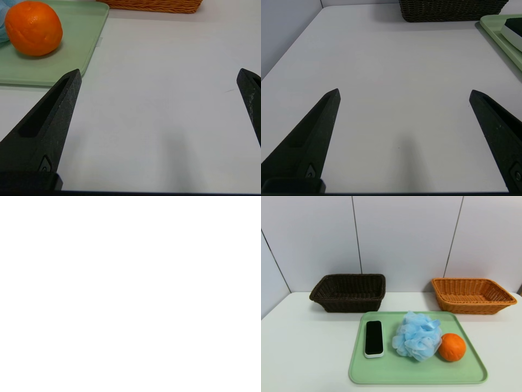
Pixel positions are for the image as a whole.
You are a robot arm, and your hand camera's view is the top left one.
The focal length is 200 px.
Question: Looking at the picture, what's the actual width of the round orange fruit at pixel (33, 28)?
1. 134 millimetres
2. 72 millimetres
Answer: 2

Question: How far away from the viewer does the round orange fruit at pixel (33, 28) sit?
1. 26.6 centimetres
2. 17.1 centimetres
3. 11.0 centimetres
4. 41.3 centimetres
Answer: 1

